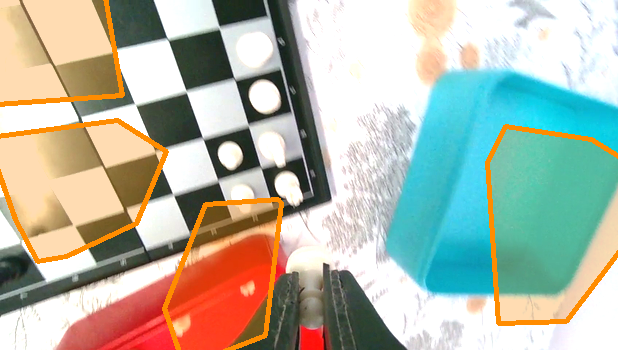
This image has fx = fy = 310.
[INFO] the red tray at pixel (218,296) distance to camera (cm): 20.4
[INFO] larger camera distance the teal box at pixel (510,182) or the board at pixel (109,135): teal box
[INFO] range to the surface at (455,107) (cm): 23.8
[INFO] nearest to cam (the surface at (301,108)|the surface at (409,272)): surface at (301,108)
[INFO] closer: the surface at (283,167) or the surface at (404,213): surface at (283,167)
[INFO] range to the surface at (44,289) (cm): 21.1
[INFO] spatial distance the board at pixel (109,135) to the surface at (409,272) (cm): 24.5
